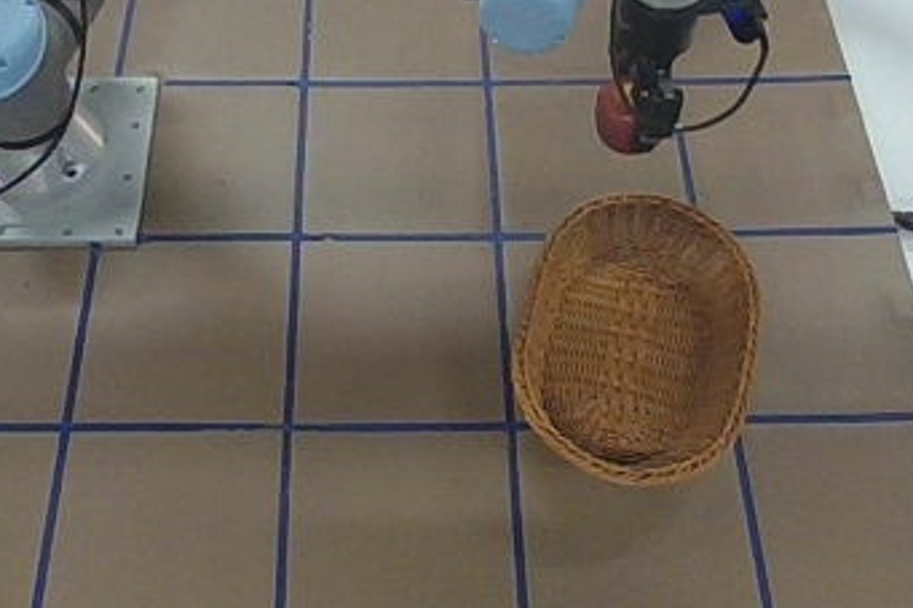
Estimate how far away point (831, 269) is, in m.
1.154
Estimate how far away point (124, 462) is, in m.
1.047
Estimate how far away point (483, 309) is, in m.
1.131
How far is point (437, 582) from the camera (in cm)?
98.2
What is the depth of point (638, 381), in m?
1.065
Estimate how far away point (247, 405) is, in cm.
107.9
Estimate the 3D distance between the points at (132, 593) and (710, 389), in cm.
62.8
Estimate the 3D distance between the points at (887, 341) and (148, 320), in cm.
83.6
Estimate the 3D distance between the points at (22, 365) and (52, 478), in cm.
14.2
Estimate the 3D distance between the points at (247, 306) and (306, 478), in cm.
22.0
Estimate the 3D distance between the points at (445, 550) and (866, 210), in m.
0.659
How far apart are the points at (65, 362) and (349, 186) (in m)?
0.393
